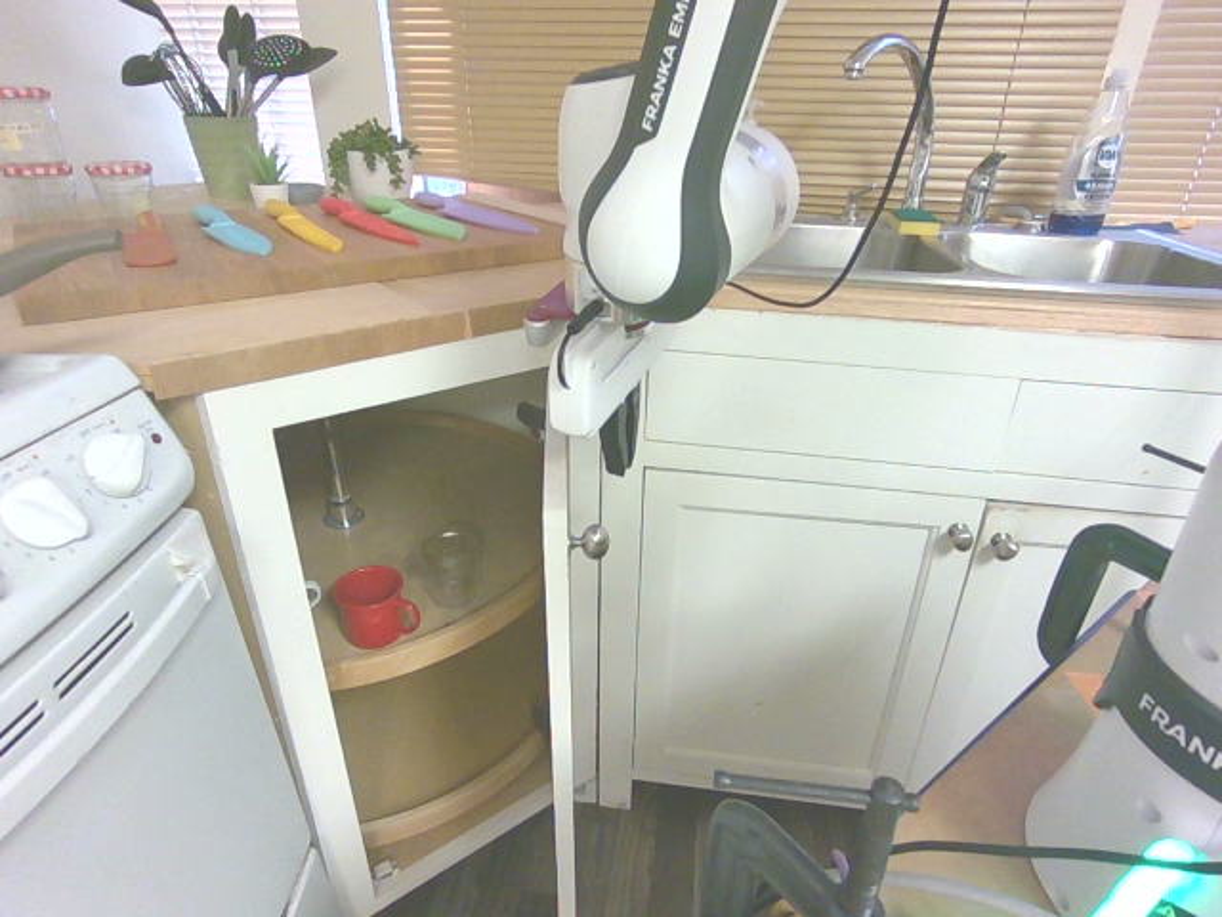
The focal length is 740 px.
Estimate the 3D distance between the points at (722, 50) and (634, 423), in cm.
37.3
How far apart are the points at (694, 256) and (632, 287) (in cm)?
4.1
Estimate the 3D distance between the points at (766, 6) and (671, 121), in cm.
6.8
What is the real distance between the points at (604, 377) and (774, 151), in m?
0.204
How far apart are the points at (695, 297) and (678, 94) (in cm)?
10.9
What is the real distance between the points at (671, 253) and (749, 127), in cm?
14.3
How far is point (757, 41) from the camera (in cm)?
36.8
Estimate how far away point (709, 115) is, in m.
0.382
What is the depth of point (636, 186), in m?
0.414
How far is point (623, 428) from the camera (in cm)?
67.1
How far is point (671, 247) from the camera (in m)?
0.418
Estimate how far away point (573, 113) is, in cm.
50.5
